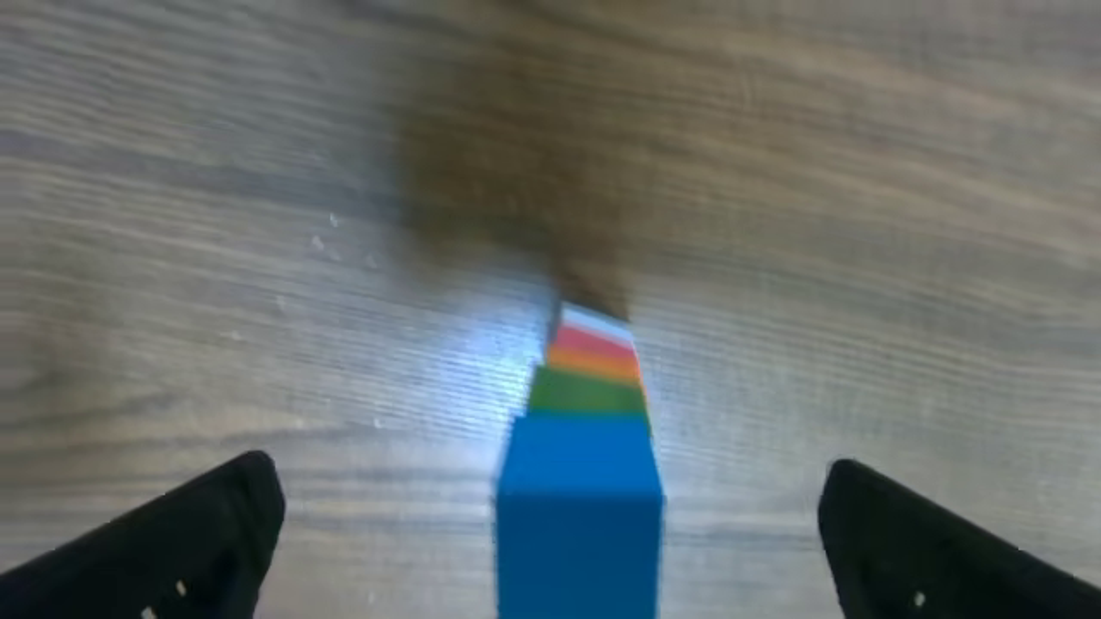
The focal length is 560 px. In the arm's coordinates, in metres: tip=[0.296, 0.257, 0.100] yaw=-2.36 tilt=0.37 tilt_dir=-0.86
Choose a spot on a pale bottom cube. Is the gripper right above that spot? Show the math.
Pale bottom cube: at (599, 322)
Where the gripper would land: (565, 334)
Offset right in the picture: about 0.013 m
Offset up in the picture: about 0.001 m
Picture right, in the arm's axes = (cos(yaw), sin(yaw)) = (cos(-2.36), sin(-2.36)) = (-0.710, -0.704)
Picture up, in the arm's axes = (-sin(yaw), cos(yaw)) = (0.704, -0.710)
Move = offset right * picture right + offset up * picture up = 0.013 * (-0.710, -0.704) + 0.001 * (0.704, -0.710) = (-0.009, -0.010) m
Target = tip + move = (0.296, 0.257) + (-0.009, -0.010) = (0.287, 0.247) m
Length of the move = sqrt((-0.009)^2 + (-0.010)^2) = 0.013 m
Lined up (within 0.02 m)? 0.013 < 0.02, so yes
